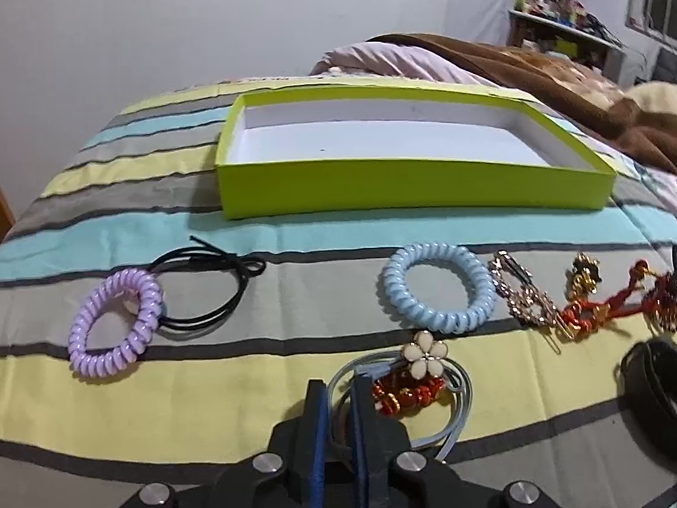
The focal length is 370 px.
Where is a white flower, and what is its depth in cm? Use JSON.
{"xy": [426, 354], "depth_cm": 12.5}
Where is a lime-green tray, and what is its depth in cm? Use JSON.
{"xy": [297, 149], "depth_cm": 26.0}
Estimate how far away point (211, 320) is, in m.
0.15
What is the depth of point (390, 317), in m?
0.15
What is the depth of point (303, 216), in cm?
20.1
